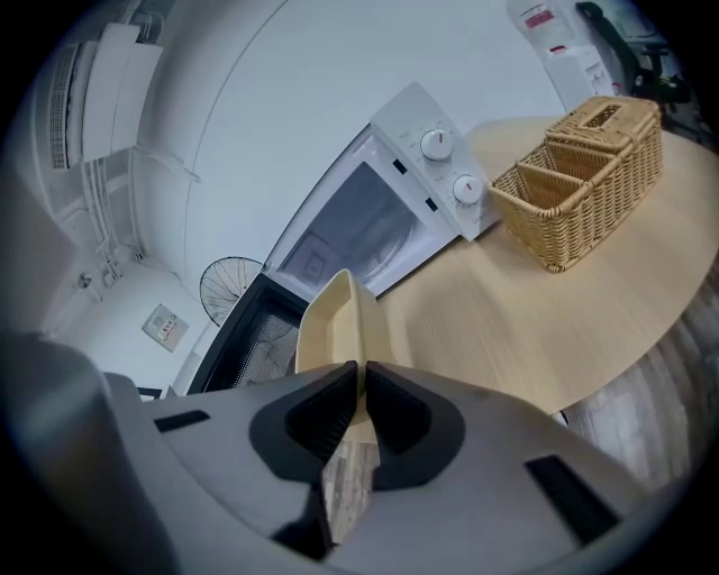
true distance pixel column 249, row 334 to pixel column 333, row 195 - 29.5 cm
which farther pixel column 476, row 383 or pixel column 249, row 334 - pixel column 249, row 334
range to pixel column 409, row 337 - 28.4 cm
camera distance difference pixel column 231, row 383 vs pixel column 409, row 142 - 3.5 cm
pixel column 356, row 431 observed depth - 23.9 cm
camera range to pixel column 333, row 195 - 26.7 cm
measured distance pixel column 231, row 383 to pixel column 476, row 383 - 36.1 cm
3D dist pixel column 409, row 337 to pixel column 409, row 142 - 30.1 cm
